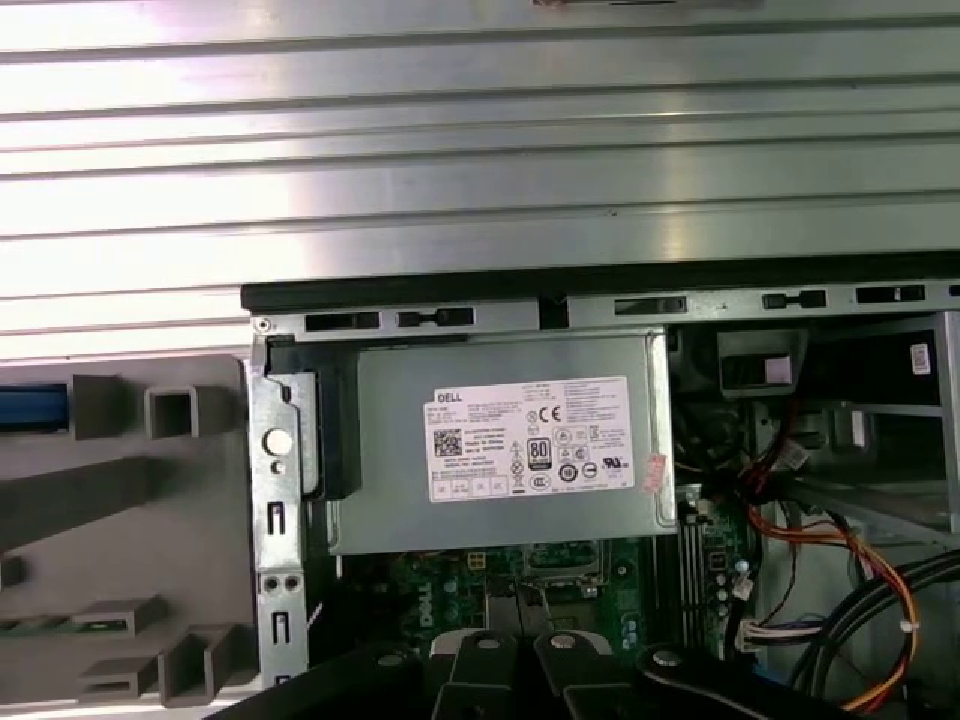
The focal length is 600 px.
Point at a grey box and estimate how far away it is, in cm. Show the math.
Location: (392, 516)
Endpoints: (362, 450), (669, 430)
Size in pixels = sqrt((669 - 362)^2 + (450 - 430)^2) = 308 px
True size ≈ 11.5 cm
Depth = focal length * true size / size in pixels = 600 * 11.5 / 308 = 22.4 cm
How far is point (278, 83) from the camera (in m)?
0.383
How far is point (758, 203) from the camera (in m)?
0.389
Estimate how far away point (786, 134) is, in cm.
39.1
